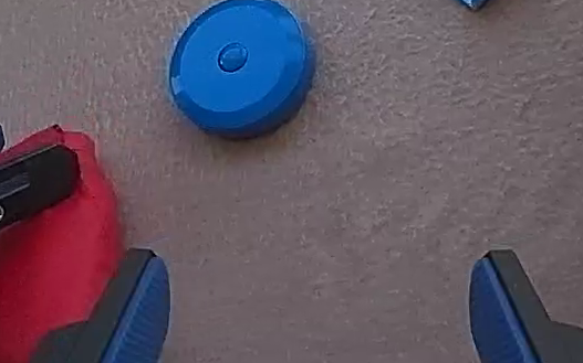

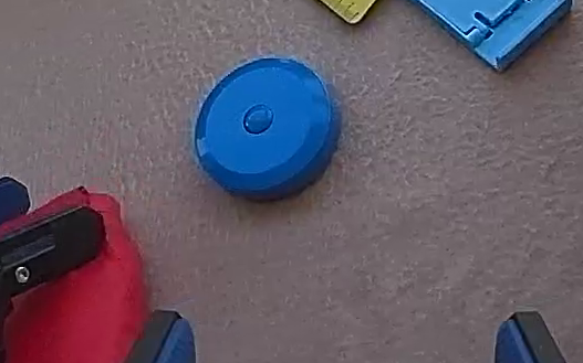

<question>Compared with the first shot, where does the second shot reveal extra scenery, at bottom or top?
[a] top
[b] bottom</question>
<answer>[a] top</answer>
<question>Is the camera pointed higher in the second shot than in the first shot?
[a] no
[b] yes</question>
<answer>[b] yes</answer>
